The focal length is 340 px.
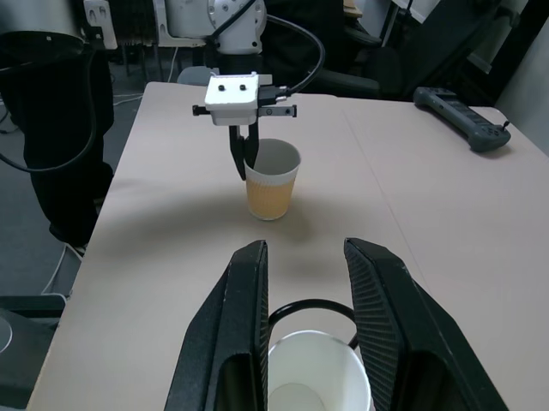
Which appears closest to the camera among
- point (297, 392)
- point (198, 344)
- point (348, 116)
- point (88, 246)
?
point (198, 344)

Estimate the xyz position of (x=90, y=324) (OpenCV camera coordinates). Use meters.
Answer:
(-0.172, 0.113, 0.319)

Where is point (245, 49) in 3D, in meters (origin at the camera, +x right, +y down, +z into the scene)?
(-0.024, -0.152, 0.324)

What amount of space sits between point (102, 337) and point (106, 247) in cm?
11.0

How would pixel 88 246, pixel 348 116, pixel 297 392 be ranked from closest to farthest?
pixel 297 392 < pixel 88 246 < pixel 348 116

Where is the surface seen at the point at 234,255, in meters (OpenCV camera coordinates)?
(-0.009, 0.013, 0.086)

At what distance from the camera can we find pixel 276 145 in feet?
1.433

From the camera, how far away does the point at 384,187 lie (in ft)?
1.765

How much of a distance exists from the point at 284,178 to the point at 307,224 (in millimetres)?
90

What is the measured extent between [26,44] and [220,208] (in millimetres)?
264

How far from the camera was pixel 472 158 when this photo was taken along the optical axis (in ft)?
2.086

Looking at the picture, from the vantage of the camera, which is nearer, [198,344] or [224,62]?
[198,344]

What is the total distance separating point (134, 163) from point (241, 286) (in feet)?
1.565

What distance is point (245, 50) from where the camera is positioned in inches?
12.81

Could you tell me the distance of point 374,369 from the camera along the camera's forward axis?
76 mm

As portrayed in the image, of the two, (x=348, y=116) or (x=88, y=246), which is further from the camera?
(x=348, y=116)

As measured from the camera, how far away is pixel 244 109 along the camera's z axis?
0.994 feet

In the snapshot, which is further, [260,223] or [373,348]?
[260,223]

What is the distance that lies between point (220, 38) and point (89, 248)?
0.270 meters

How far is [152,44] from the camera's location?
0.334 m

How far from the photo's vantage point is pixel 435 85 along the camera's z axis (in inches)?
40.77

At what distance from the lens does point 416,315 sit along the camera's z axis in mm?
66
